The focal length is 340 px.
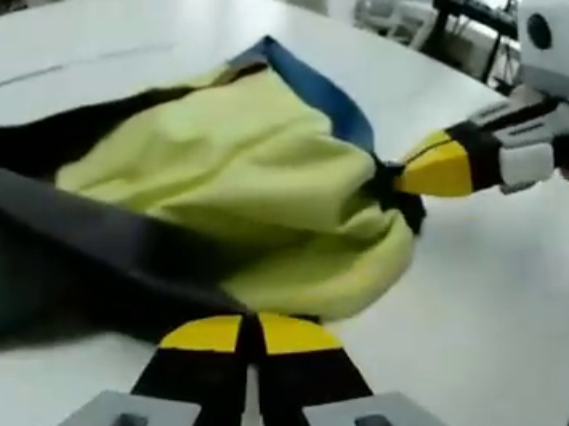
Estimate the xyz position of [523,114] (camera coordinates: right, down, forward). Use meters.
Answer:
(0.160, -0.058, 0.178)

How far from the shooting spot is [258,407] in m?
0.121

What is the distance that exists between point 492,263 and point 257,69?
0.824 ft

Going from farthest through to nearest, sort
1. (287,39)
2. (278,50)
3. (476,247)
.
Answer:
(287,39) > (278,50) > (476,247)

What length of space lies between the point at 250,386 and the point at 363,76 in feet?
1.328

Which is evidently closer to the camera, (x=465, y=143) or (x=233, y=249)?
(x=233, y=249)

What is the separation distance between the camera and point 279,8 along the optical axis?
0.717 m

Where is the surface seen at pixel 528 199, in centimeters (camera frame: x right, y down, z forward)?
(23.7, -0.4, 26.8)

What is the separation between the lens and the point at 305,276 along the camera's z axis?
155 millimetres

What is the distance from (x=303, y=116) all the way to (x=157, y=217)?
0.101 m

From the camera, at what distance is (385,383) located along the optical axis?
136mm

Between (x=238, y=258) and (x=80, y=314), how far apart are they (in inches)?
3.12

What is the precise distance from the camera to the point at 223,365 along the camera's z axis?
0.081 meters

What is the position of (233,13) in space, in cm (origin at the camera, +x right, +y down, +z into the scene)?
(-10.0, -41.4, 61.7)

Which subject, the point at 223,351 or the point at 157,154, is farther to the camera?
the point at 157,154

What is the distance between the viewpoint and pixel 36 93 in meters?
0.271

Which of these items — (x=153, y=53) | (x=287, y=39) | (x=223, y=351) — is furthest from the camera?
(x=287, y=39)

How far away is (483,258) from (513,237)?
0.051 m

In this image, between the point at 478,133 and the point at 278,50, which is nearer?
the point at 478,133

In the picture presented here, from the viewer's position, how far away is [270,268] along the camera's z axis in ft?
0.498

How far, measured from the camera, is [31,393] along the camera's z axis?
98mm

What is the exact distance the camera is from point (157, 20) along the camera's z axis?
0.519m

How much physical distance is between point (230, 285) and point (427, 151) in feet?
0.441
